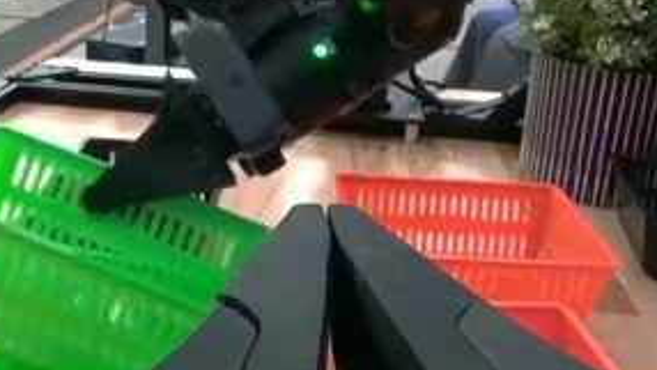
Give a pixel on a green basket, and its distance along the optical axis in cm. column 24, row 240, 26.8 cm
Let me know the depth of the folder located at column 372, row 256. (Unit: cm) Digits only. Not in this picture.
